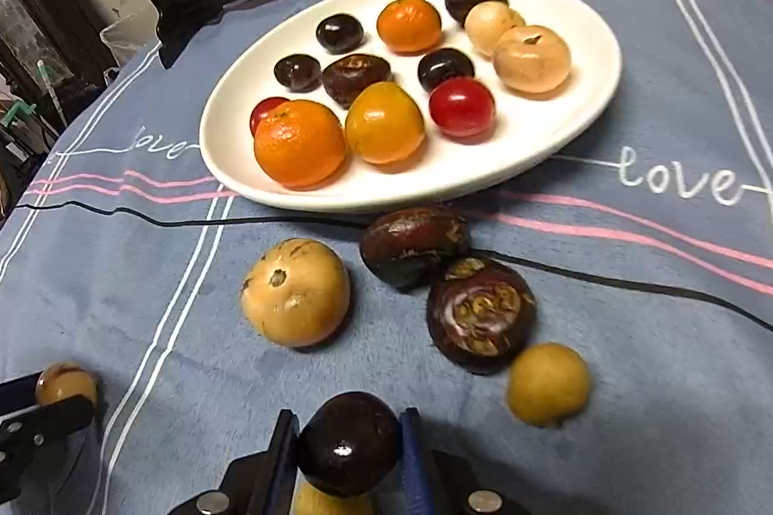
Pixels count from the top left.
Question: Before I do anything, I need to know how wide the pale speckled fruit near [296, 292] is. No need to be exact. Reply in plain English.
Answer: To fit around the pale speckled fruit near [296, 292], the fingers should spread 4 centimetres.

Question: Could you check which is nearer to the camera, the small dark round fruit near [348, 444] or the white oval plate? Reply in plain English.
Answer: Between the small dark round fruit near [348, 444] and the white oval plate, the lens is nearest to the small dark round fruit.

